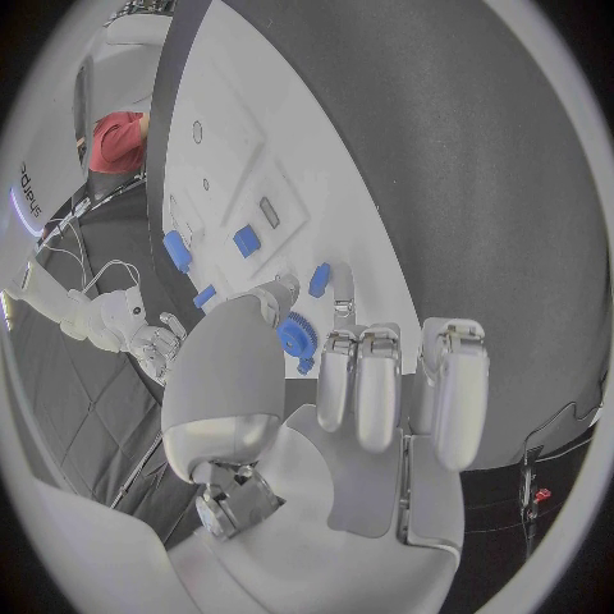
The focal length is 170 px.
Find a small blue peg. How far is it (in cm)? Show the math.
Pixel: (320, 276)
Opposite edges: (313, 295), (327, 264)
Size in the image = √((327 − 313)² + (295 − 264)²) = 34 px
Physical size ≈ 2.7 cm
Depth = focal length × physical size ÷ size in the image = 170 × 2.7 ÷ 34 = 13.5 cm
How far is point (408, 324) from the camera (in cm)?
14.3
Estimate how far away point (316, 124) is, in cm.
9.9
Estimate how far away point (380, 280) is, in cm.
13.8
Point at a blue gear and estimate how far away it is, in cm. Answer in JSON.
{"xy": [296, 338], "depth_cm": 20.7}
